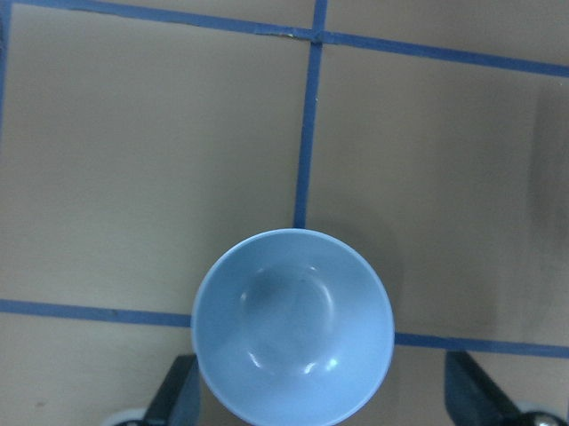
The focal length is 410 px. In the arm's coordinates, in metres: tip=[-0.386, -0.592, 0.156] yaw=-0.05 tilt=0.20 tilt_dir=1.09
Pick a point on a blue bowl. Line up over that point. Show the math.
Blue bowl: pixel (293, 317)
Spot straight below the gripper: (287, 302)
Error right in the image ≈ 0.005 m
Error up in the image ≈ -0.012 m
Image right, in the arm's axes = (cos(yaw), sin(yaw)) = (cos(-0.05), sin(-0.05)) = (0.999, -0.050)
Image up, in the arm's axes = (-sin(yaw), cos(yaw)) = (0.050, 0.999)
Move = error right · image right + error up · image up = 0.005 · (0.999, -0.050) + (-0.012) · (0.050, 0.999) = (0.004, -0.012) m
Target = tip + move = (-0.386, -0.592) + (0.004, -0.012) = (-0.382, -0.604) m
Distance to move = √(0.004² + (-0.012)²) = 0.013 m
Lined up before moving (within 0.02 m)? 0.013 < 0.02, so yes
